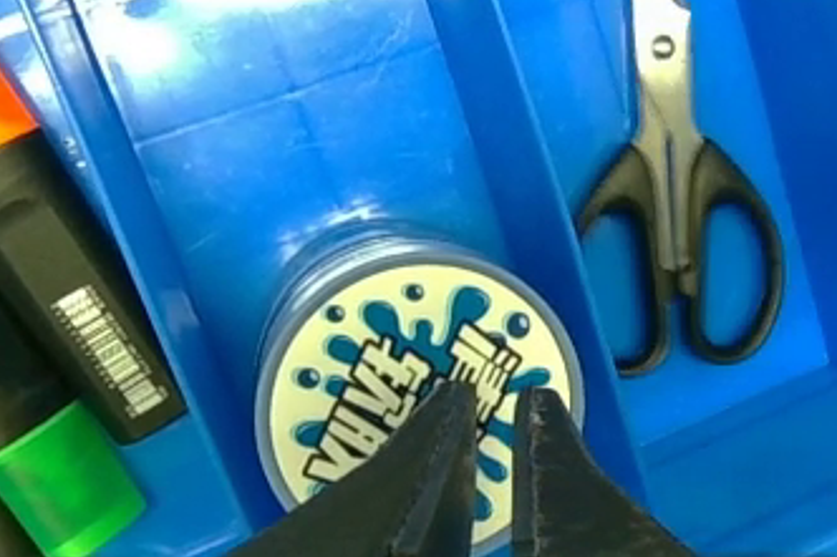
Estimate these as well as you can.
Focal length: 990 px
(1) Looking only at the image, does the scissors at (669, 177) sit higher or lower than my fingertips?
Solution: In the image, the scissors at (669, 177) appears higher than the fingertips.
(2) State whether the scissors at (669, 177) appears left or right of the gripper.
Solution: For the scissors at (669, 177), it's right.
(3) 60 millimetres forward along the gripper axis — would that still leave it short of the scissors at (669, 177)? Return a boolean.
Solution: True
